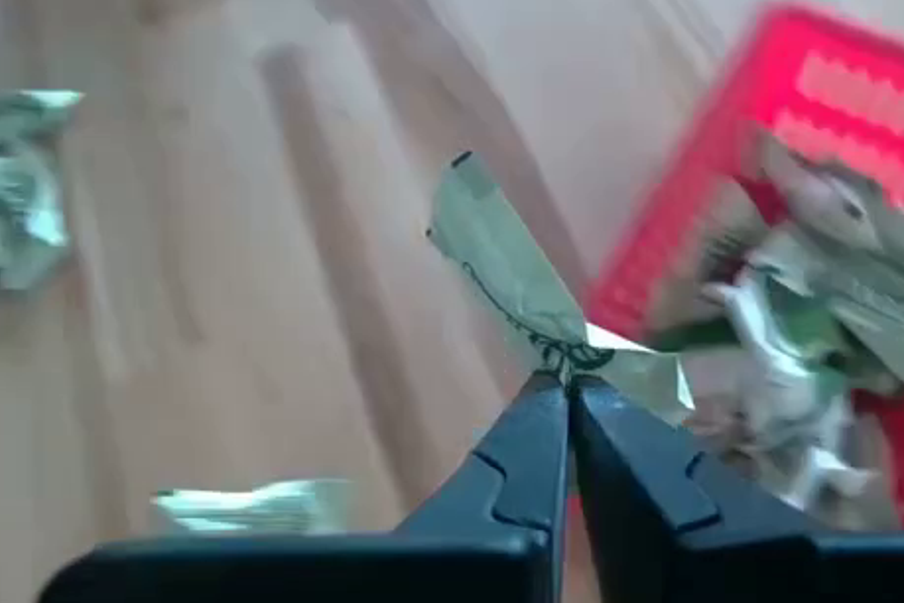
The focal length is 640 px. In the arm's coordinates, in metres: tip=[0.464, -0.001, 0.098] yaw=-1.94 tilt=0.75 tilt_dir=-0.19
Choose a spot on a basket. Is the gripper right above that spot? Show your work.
Basket: at (861, 99)
Where the gripper would land: (601, 462)
Offset right in the picture ≈ 0.087 m
Offset up in the picture ≈ 0.105 m
Picture right, in the arm's axes = (cos(yaw), sin(yaw)) = (cos(-1.94), sin(-1.94)) = (-0.361, -0.933)
Picture up, in the arm's axes = (-sin(yaw), cos(yaw)) = (0.933, -0.361)
Move = offset right × picture right + offset up × picture up = 0.087 × (-0.361, -0.933) + 0.105 × (0.933, -0.361) = (0.067, -0.119) m
Target = tip + move = (0.464, -0.001) + (0.067, -0.119) = (0.531, -0.120) m
Distance to move = √(0.067² + (-0.119)²) = 0.137 m
Lined up (within 0.02 m)? 0.137 ≥ 0.02, so no
